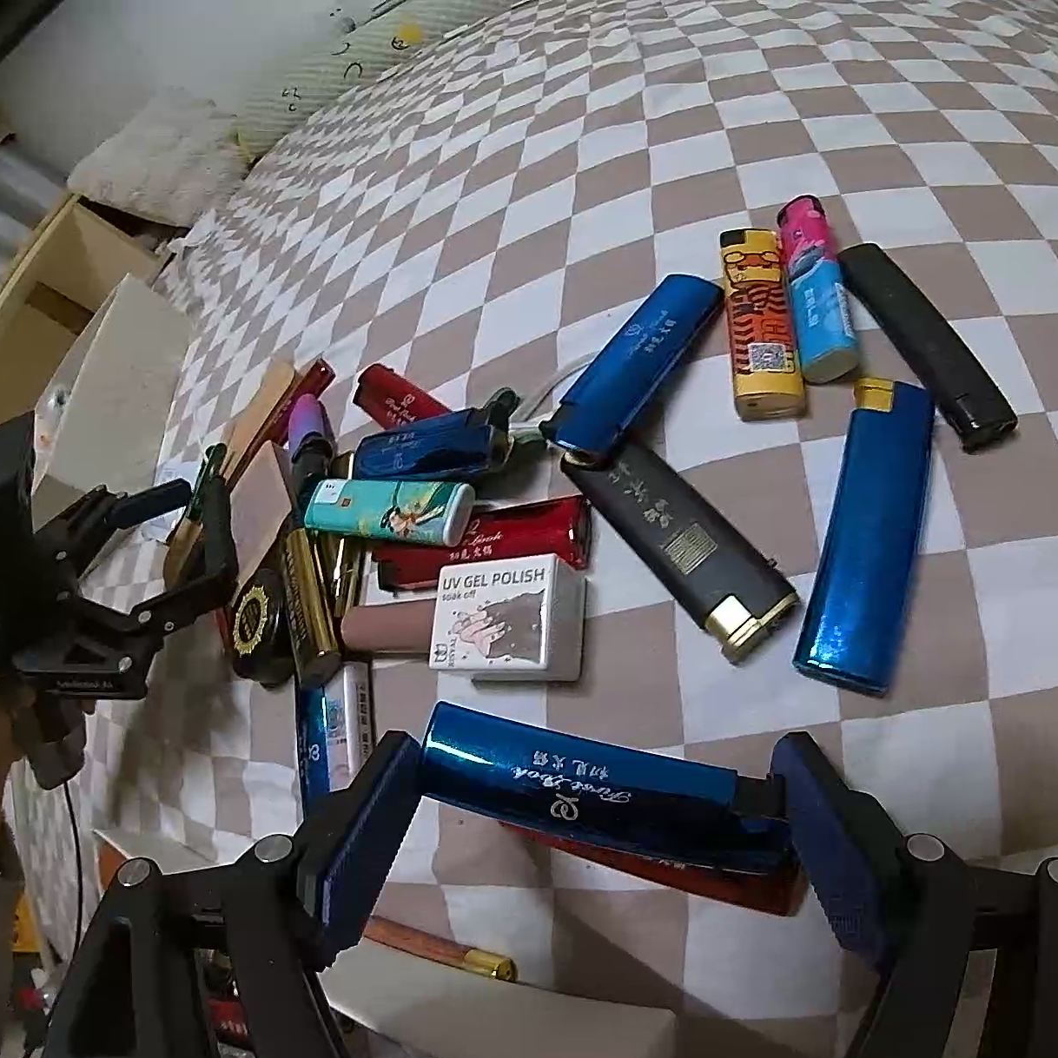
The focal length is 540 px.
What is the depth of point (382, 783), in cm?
9.1
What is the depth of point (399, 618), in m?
0.162
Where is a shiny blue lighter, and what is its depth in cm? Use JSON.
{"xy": [852, 632], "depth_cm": 11.3}
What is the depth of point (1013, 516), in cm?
10.8
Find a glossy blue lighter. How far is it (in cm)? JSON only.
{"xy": [533, 778], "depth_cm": 10.5}
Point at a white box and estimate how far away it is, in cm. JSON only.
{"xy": [505, 617], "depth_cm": 14.0}
